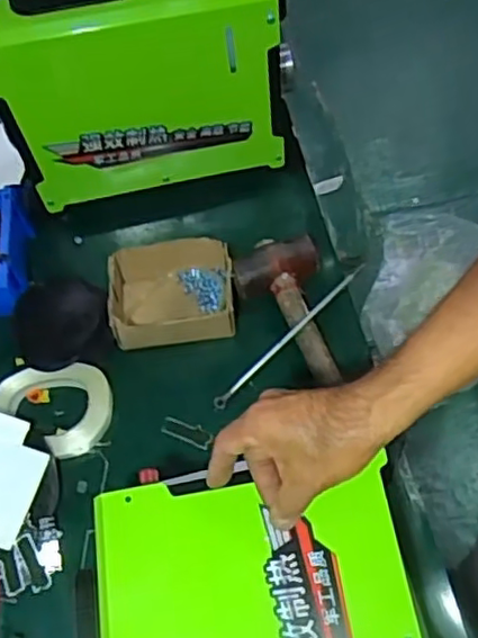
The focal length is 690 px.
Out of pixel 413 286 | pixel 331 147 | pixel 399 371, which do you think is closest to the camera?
pixel 399 371

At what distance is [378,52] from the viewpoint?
82.29 inches

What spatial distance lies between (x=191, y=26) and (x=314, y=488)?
0.463 metres

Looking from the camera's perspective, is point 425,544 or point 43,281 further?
point 43,281

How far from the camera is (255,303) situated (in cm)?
79.4

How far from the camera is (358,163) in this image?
1904 millimetres

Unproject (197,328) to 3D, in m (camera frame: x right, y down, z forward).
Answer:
(-0.045, 0.010, 0.763)

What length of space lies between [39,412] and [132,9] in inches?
16.46

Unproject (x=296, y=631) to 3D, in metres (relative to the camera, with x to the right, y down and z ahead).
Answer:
(0.042, 0.230, 0.497)

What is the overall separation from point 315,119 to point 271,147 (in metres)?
1.227

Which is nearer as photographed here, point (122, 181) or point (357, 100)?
point (122, 181)

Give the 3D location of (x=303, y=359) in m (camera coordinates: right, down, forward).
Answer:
(0.070, 0.044, 0.742)

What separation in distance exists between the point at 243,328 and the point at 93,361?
0.169 m

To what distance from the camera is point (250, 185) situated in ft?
2.912

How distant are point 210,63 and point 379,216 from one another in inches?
43.43

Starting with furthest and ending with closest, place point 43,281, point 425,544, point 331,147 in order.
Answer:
point 331,147, point 43,281, point 425,544

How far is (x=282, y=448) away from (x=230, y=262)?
1.064 ft

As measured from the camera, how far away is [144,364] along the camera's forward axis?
773 millimetres

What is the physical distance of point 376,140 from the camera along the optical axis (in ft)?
6.531

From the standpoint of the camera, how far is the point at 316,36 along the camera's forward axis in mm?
2070

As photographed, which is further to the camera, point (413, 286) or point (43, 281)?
point (413, 286)

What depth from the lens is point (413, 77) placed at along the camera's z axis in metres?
2.062

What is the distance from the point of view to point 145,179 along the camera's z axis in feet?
2.767
